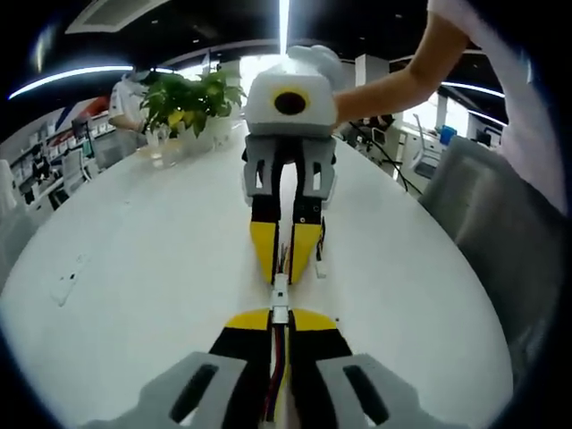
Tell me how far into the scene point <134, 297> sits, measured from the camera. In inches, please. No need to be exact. roughly 5 in
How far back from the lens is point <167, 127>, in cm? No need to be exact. roughly 50 cm
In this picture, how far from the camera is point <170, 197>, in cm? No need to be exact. roughly 32 cm
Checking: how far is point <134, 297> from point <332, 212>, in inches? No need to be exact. roughly 11 in
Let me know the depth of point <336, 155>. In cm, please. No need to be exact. roughly 52 cm
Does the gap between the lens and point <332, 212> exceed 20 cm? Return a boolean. true
